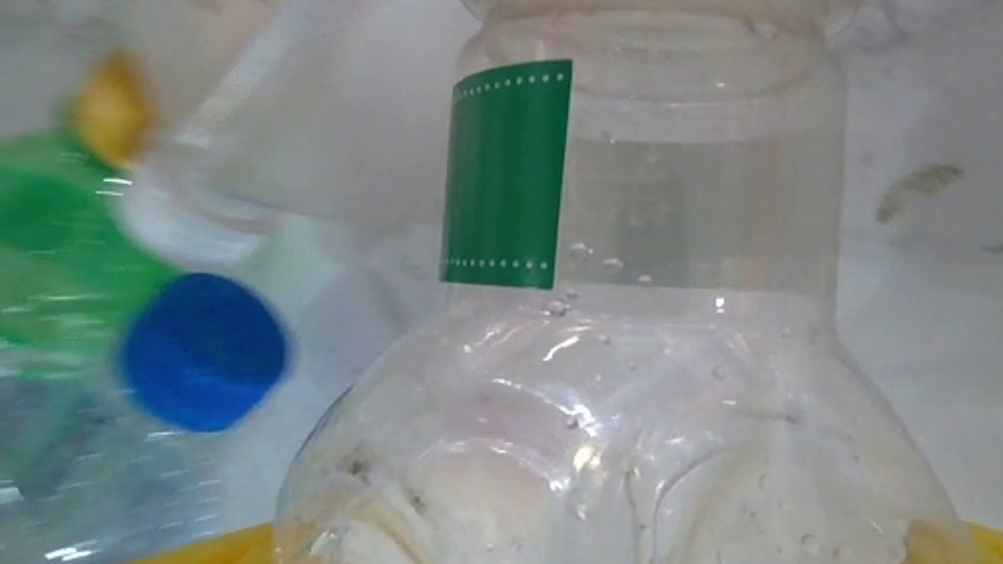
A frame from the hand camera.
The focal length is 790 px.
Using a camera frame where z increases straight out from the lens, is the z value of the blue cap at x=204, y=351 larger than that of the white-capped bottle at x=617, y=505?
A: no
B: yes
B
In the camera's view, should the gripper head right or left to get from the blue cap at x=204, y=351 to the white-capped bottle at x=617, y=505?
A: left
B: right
B
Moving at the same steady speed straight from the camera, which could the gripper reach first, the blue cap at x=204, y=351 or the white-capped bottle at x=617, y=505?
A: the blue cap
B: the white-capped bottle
B
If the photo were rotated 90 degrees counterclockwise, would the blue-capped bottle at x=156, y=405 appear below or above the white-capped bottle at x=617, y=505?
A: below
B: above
A
